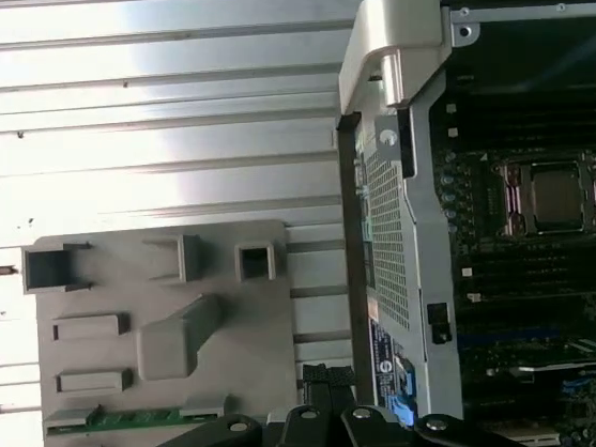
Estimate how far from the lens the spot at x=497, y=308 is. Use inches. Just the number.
14.0
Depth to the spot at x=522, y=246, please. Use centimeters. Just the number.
35.7
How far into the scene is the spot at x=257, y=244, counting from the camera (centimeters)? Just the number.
32.8
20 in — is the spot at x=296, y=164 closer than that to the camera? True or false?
True.
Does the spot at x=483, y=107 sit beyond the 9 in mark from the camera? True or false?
True.
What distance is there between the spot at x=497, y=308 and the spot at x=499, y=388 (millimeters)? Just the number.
67
